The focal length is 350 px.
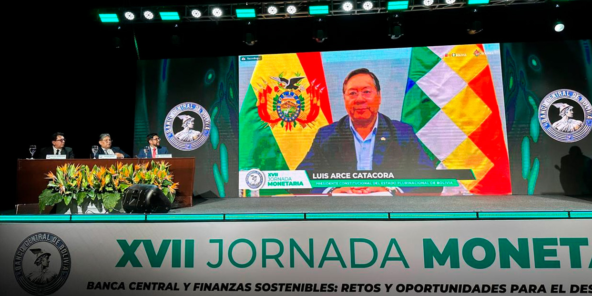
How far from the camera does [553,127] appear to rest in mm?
5794

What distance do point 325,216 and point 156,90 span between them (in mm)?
5483

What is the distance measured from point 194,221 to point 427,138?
15.8ft

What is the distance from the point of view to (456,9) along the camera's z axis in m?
5.60

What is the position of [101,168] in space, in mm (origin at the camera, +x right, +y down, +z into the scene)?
(-1953, 211, 3557)

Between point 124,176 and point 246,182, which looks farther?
point 246,182

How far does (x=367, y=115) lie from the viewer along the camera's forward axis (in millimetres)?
6163

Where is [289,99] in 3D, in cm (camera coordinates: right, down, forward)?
(-11, -86, 628)

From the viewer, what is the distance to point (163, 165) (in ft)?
13.8

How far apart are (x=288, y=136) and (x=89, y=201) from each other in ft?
11.4

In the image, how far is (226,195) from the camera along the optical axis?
6294mm

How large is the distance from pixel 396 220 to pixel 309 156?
4.13 meters

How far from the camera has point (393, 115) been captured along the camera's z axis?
610cm

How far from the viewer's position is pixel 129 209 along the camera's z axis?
2.95 meters

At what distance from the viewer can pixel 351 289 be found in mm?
2076

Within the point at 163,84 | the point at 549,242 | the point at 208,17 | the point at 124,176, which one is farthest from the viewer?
the point at 163,84

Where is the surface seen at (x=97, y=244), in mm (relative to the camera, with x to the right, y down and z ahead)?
(-1225, 599, 2192)

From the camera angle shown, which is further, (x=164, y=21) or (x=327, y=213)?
(x=164, y=21)

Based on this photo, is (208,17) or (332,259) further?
(208,17)

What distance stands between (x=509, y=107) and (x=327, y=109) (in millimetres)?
3048

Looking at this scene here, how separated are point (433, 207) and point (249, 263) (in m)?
2.79

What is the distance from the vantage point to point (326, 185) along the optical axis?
6119 mm

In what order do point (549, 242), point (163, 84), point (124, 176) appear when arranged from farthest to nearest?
point (163, 84), point (124, 176), point (549, 242)
